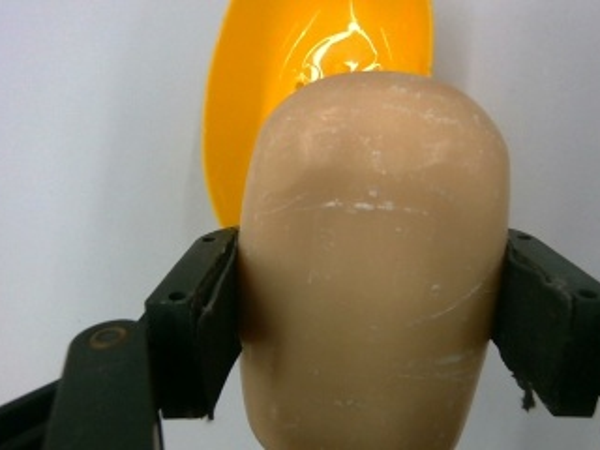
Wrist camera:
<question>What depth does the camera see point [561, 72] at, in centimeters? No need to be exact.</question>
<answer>16 centimeters from the camera.</answer>
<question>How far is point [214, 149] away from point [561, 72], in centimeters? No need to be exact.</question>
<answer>I'd say 15 centimeters.</answer>
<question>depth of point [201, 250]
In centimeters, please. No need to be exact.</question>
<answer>9 centimeters, roughly.</answer>
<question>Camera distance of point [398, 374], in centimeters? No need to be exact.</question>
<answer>It's 8 centimeters away.</answer>
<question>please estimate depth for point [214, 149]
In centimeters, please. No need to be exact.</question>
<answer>Looks like 15 centimeters.</answer>
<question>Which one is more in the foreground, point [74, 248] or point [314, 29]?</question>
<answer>I'd say point [314, 29].</answer>
